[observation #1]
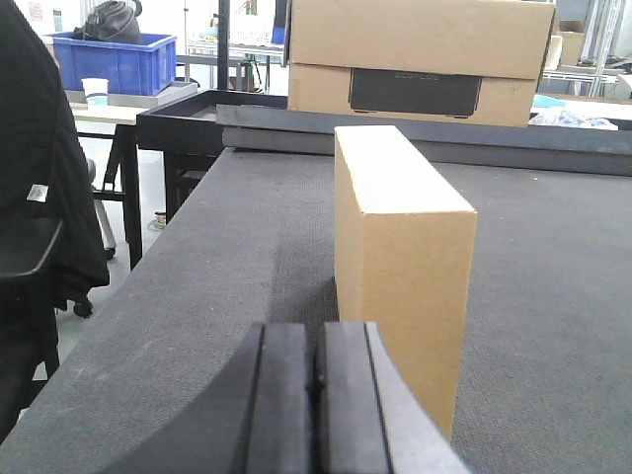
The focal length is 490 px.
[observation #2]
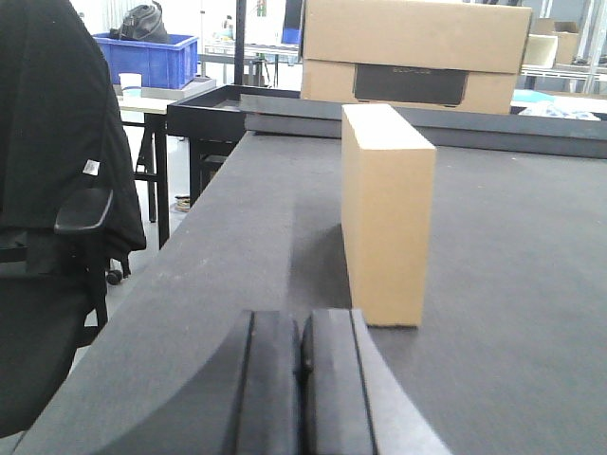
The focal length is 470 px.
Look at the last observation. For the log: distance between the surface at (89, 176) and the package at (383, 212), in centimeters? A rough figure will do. 84 centimeters
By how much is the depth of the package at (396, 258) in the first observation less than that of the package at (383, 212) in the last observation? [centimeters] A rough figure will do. 12 centimeters
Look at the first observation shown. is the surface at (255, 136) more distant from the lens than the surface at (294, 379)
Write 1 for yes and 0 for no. 1
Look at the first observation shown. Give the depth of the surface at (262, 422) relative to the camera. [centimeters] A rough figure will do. 8 centimeters
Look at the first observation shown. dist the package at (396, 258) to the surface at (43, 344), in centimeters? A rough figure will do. 86 centimeters
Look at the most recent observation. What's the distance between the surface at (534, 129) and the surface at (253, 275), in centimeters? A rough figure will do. 83 centimeters
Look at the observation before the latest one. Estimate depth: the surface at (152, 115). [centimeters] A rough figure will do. 133 centimeters
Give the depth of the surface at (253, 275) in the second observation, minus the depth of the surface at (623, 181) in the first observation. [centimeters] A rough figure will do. -44 centimeters
